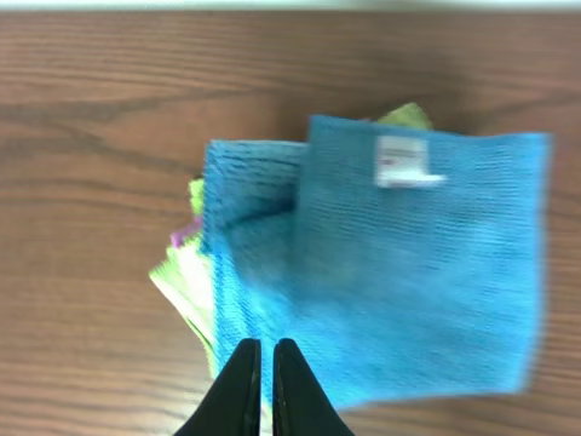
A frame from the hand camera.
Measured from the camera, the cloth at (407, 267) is 0.177 m away.
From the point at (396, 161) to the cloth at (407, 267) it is 0.046 m.
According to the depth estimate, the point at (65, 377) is 0.268 m from the camera.
